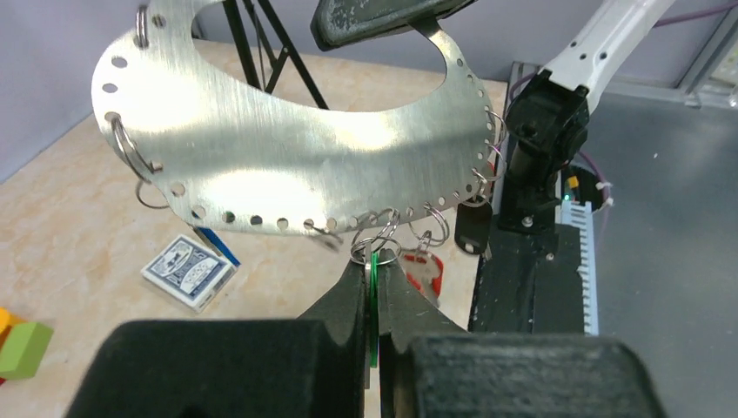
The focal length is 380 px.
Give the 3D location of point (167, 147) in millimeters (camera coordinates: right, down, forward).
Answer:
(-71, -21, 127)

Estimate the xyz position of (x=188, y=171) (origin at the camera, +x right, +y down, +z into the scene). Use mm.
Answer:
(-64, -13, 128)

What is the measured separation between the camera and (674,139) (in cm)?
58.0

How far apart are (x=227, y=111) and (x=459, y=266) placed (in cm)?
37.0

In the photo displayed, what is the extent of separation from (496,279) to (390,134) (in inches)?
13.06

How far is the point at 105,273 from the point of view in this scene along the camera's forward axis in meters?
0.460

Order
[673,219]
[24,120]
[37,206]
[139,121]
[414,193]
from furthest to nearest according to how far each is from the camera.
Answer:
[24,120] → [37,206] → [673,219] → [414,193] → [139,121]

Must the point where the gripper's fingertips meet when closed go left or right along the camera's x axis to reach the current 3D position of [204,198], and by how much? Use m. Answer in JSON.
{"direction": "left", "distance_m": 0.059}

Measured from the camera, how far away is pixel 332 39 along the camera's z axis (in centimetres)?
15.3

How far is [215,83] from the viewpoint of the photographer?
0.138 metres

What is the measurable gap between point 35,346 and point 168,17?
1.440 feet

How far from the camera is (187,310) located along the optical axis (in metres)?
0.427

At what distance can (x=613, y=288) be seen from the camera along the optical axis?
1.399 feet

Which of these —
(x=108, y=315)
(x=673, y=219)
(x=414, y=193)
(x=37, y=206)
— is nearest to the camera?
(x=414, y=193)

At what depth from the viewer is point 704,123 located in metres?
0.604

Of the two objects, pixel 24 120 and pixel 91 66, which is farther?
pixel 91 66

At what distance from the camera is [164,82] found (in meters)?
0.131

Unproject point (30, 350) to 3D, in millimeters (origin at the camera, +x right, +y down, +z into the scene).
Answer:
(-357, 146, 385)

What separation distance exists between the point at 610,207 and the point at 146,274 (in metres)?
0.592

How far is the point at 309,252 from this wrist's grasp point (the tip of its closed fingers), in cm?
33.5

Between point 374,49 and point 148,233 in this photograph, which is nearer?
point 148,233

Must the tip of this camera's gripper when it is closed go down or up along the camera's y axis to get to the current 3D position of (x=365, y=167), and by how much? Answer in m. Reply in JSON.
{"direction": "up", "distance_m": 0.036}

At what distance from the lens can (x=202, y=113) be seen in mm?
133

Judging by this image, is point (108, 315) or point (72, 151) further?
point (72, 151)

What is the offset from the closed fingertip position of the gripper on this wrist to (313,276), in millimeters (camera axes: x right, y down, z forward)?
(-74, 61, 302)

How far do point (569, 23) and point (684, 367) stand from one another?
56.6 centimetres

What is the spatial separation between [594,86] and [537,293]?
234 millimetres
